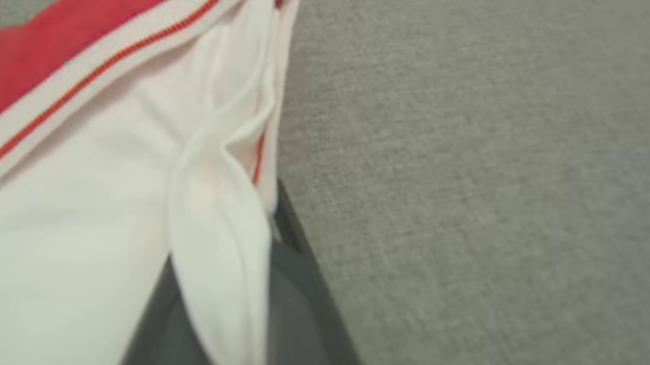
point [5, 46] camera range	12 centimetres
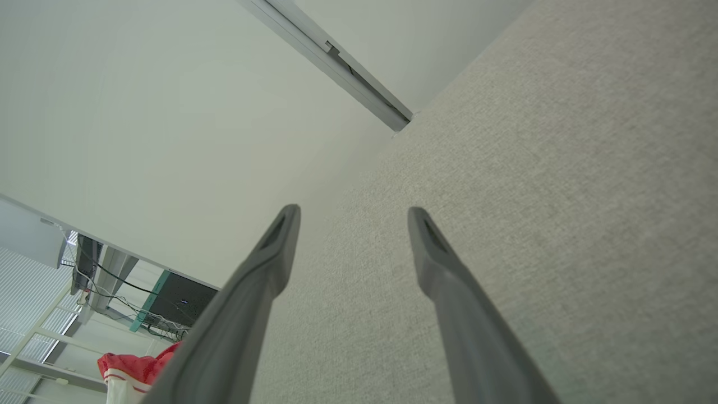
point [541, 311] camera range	14 centimetres
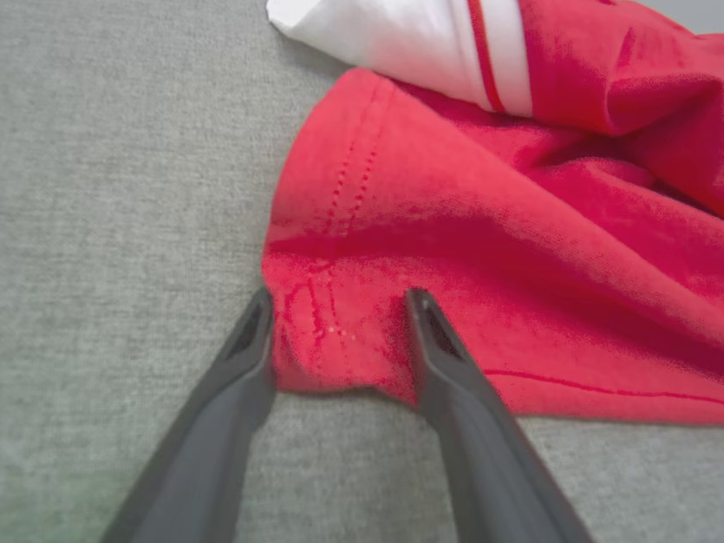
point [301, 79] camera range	15 centimetres
